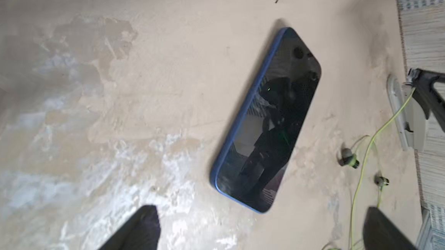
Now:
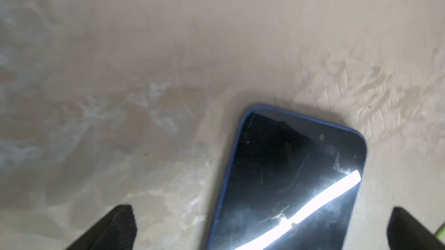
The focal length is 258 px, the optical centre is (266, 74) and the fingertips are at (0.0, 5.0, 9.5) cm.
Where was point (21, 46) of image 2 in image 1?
[78, 95]
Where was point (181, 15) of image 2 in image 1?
[195, 87]
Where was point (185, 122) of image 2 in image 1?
[184, 164]
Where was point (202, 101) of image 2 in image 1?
[197, 149]
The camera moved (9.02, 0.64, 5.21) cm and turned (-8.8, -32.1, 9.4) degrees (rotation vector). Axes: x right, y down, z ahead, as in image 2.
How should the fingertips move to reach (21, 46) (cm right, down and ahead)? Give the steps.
Match in image 1: (78, 95)
Lens distortion: small
Without the rotation = (78, 95) rotated by (8.8, 32.1, -9.4) degrees = (250, 68)
Parallax in x = 250 - 21 = 229 px
Pixels from centre = 250 - 266 = -16 px
Depth = (focal length × move right - pixels from centre × move ahead) / parallax = (258 × 9.02 - (-16) × 5.21) / 229 = (2327.16 - (-83.36)) / 229 = 2410.52 / 229 = 10.5 cm
Right of the camera = (x - centre x) × depth / focal length = (21 - 266) × 10.5 / 258 = -10.0 cm
Down from the camera = (y - centre y) × depth / focal length = (46 - 74) × 10.5 / 258 = -1.1 cm
Offset = (right, down, depth) - fingertips = (-10.0, -1.1, 10.5) - (0.0, 5.0, 9.5) = (-10.0, -6.1, 1.0) cm
Between the fingers? no
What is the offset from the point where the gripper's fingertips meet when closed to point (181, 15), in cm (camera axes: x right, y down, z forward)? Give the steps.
Match in image 1: (195, 87)
Lens distortion: small
Without the rotation = (195, 87) rotated by (8.8, 32.1, -9.4) degrees = (343, 46)
Parallax in x = 343 - 181 = 162 px
Pixels from centre = 343 - 266 = 77 px
Depth = (focal length × move right - pixels from centre × move ahead) / parallax = (258 × 9.02 - 77 × 5.21) / 162 = (2327.16 - 401.17) / 162 = 1925.99 / 162 = 11.9 cm
Right of the camera ≈ -3.9 cm
Down from the camera ≈ -2.5 cm
Offset = (right, down, depth) - fingertips = (-3.9, -2.5, 11.9) - (0.0, 5.0, 9.5) = (-3.9, -7.5, 2.4) cm
Between the fingers? no
